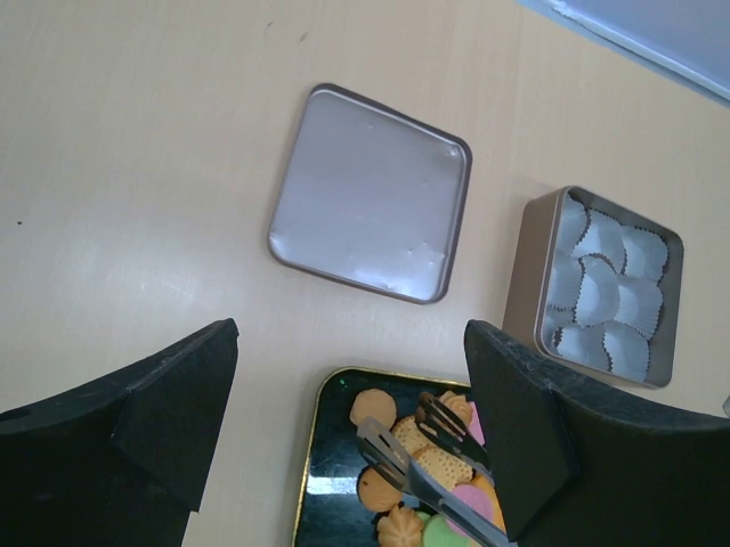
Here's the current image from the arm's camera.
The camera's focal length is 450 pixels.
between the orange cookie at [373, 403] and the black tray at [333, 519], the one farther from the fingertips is the black tray.
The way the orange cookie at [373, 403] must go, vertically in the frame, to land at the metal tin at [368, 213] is up.
